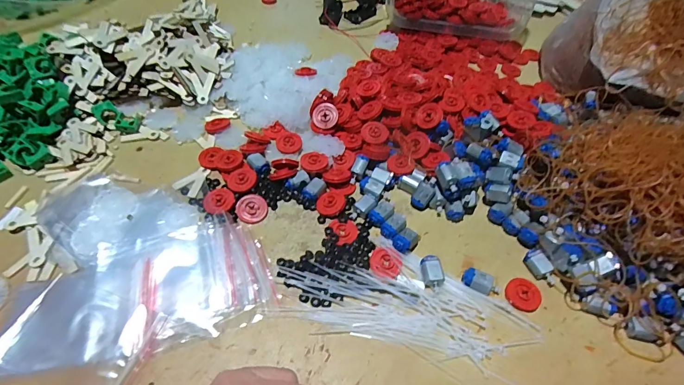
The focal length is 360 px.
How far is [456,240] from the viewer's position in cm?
39.7

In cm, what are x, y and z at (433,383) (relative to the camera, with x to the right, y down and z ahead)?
(7.7, 16.1, 30.6)

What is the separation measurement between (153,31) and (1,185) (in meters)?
0.25

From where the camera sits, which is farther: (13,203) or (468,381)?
(13,203)

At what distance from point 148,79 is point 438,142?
0.38 metres

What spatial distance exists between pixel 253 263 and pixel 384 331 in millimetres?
140

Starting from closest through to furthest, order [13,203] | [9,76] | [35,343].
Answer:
[35,343] < [13,203] < [9,76]

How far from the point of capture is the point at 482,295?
1.176ft

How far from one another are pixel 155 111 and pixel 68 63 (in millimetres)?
116

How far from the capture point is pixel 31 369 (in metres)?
0.29

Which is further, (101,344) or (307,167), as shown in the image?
(307,167)

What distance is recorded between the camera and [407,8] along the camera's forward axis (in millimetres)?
596

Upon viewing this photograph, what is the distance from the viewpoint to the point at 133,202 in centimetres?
39.6

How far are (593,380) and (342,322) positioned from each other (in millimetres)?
221

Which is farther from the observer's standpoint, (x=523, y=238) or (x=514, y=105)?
(x=514, y=105)

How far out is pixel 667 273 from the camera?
1.134 ft

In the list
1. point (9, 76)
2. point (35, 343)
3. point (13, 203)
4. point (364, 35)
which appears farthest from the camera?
point (364, 35)

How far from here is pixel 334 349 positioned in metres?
0.32

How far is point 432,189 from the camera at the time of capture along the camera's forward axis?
0.41 meters

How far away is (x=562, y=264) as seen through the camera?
36.3cm

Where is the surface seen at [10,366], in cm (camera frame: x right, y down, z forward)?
(-26.4, 13.8, 29.0)

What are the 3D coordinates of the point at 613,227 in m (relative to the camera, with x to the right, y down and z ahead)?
(0.263, 0.034, 0.353)

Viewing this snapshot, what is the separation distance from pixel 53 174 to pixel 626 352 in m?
0.61
